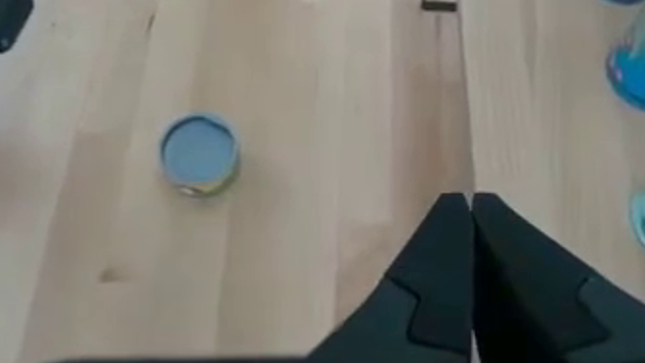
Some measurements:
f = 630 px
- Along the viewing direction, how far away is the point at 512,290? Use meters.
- Approx. 0.073m.
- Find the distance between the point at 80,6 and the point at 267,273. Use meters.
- Approx. 0.330m.
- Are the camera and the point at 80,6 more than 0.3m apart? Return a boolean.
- True
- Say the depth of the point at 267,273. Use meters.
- Approx. 0.541m.
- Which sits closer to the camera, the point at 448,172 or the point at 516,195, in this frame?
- The point at 516,195.
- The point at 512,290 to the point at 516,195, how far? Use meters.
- Approx. 0.358m.
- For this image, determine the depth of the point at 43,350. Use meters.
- Approx. 0.516m.
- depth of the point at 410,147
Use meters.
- Approx. 0.588m.
